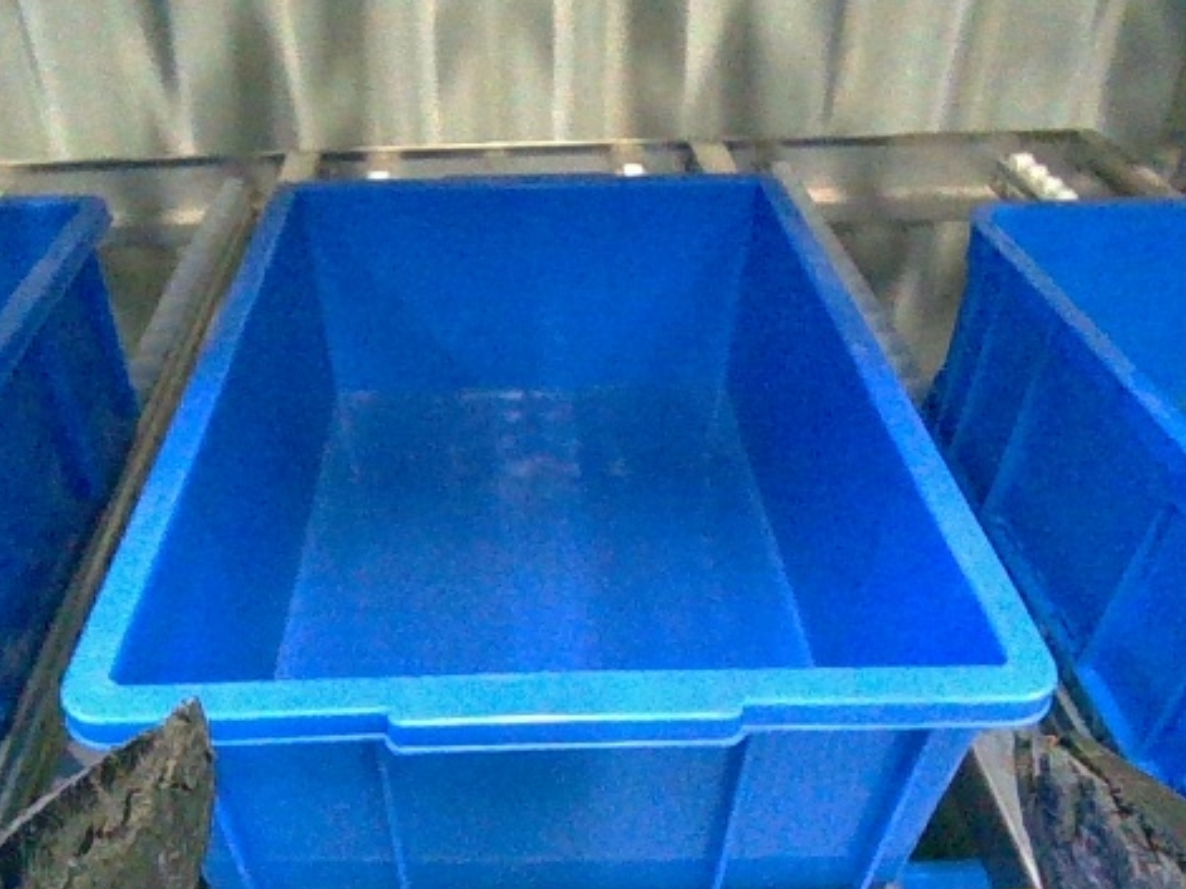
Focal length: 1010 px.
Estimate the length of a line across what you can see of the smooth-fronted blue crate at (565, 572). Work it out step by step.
Physical span ≈ 35.0 cm
Opposite edges: (115, 562), (976, 525)
Apparent span = √((976 − 115)² + (562 − 525)²) = 862 px
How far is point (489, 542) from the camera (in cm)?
67.2
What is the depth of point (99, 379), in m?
0.715
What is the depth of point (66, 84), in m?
1.189
